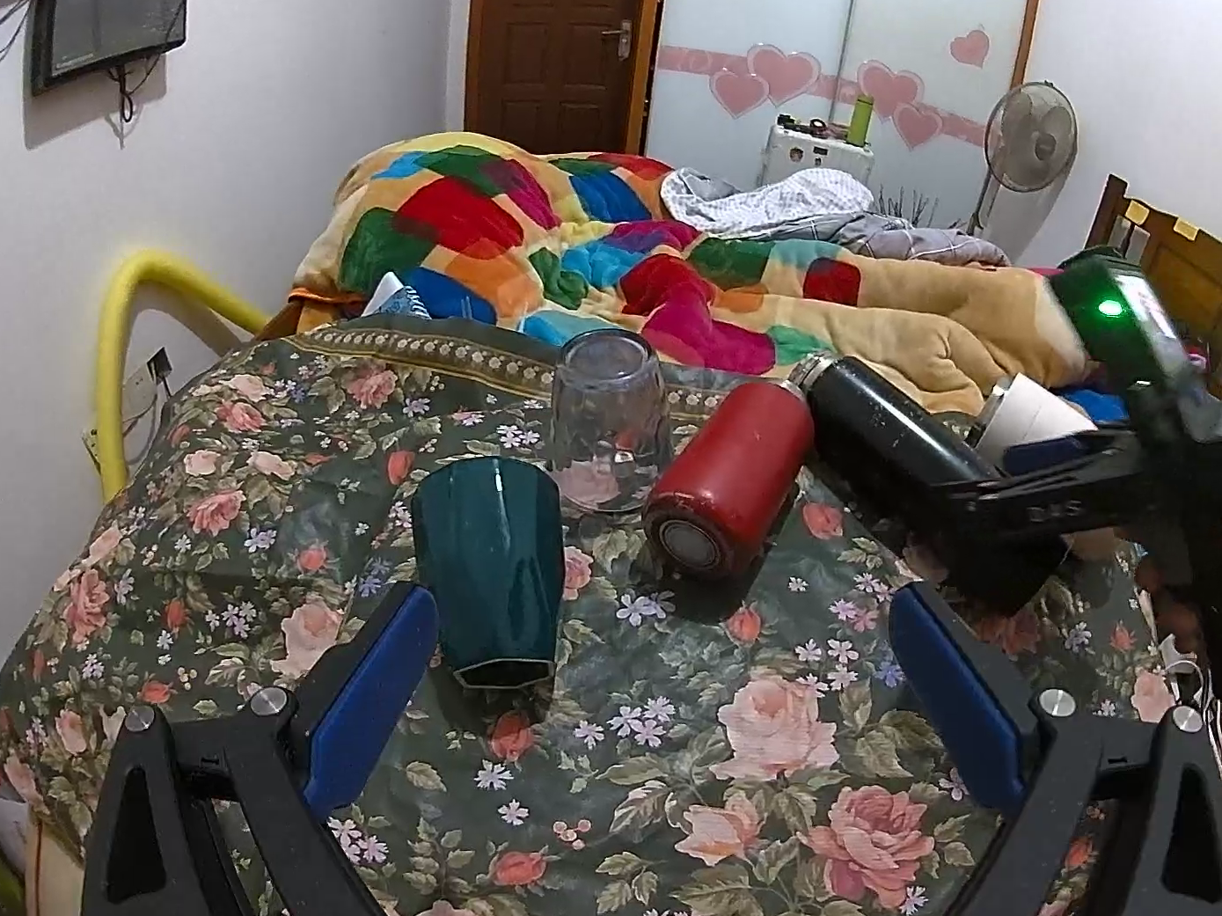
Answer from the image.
Q1. which is deeper the floral cloth at [728, 805] or the colourful patchwork quilt at [552, 249]
A1. the colourful patchwork quilt

Q2. Is the red bottle small enough across to fit a 100 mm opening?
A2. yes

Q3. Depth reading at the dark green faceted cup?
A3. 208 mm

